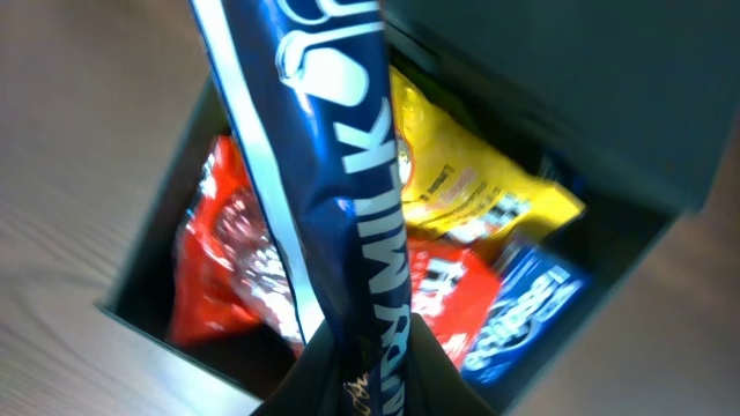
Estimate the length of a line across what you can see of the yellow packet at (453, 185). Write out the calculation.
True size ≈ 4.8 cm
Edge pixels: (423, 228), (484, 143)
Size in pixels = √((484 − 423)² + (228 − 143)²) = 105 px
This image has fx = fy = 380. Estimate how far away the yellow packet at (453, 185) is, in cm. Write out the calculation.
Distance = focal length × true size ÷ size in pixels = 380 × 4.8 ÷ 105 = 17.4 cm
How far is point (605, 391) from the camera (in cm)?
25.8
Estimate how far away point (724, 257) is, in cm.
23.1
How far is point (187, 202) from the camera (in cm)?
18.7
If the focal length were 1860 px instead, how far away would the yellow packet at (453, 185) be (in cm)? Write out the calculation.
Distance = focal length × true size ÷ size in pixels = 1860 × 4.8 ÷ 105 = 85.0 cm
